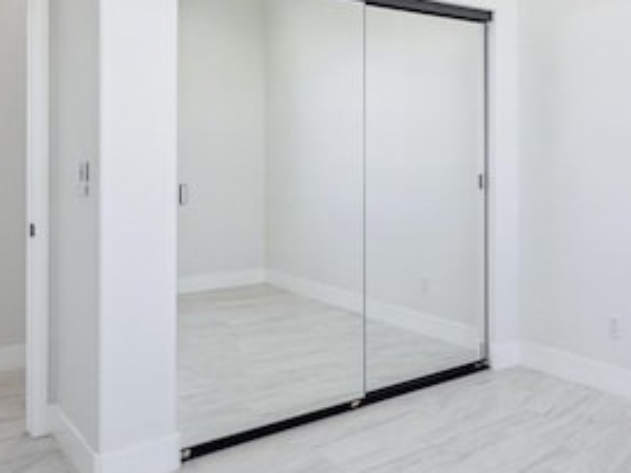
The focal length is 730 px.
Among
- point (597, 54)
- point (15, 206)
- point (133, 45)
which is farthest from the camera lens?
point (15, 206)

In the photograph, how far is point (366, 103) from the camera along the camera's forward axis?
396cm

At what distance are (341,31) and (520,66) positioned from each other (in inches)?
49.0

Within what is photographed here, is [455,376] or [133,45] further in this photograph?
[455,376]

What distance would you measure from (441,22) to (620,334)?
2049mm

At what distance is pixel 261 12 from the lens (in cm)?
358

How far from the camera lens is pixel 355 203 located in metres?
4.02

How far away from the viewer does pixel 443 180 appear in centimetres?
429

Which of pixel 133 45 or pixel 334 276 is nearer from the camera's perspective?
pixel 133 45

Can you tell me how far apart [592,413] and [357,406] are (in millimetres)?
1212

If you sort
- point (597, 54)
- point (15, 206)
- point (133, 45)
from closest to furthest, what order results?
point (133, 45) < point (597, 54) < point (15, 206)

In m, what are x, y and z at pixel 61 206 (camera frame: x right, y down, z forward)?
(-1.13, -0.16, 3.72)

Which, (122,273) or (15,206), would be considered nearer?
(122,273)

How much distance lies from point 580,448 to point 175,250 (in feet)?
6.55

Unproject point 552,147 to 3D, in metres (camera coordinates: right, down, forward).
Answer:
(1.41, -0.52, 4.14)

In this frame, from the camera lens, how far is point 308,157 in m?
3.95

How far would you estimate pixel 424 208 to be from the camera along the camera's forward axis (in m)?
4.25

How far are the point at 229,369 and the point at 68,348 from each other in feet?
2.30

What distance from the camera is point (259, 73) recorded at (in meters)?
3.69

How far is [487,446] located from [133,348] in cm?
159

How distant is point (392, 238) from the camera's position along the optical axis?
13.7 feet

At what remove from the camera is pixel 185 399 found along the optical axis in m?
3.54

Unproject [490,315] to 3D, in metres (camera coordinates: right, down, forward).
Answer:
(1.08, 0.49, 4.47)
